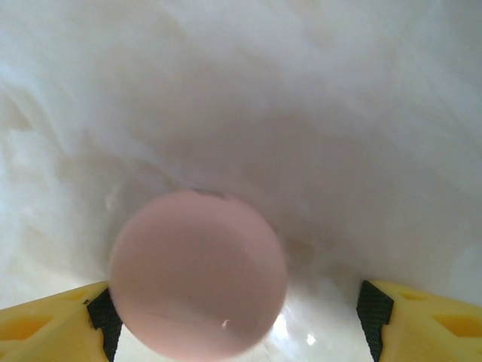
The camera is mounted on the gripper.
Can you tell how far the round pale pink charging case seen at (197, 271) is from the camera?
[A] 8 centimetres
[B] 17 centimetres
Answer: [A]
In which lateral direction, left or right, does the round pale pink charging case sit relative to the gripper?
[A] left
[B] right
Answer: [A]
